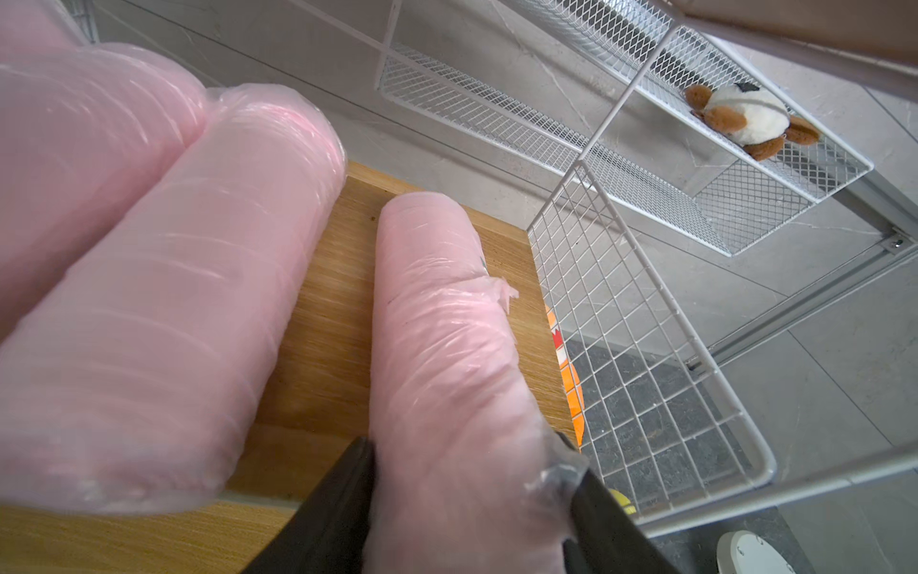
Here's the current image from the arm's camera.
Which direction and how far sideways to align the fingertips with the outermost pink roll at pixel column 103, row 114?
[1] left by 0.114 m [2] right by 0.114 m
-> [1]
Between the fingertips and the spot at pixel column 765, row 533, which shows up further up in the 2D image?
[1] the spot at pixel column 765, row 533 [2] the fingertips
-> [2]
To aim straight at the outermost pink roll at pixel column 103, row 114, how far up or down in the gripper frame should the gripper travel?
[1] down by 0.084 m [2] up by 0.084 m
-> [2]
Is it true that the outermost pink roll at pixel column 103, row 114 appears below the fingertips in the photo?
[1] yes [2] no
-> [2]
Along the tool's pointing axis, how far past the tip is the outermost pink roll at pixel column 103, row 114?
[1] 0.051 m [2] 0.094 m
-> [1]
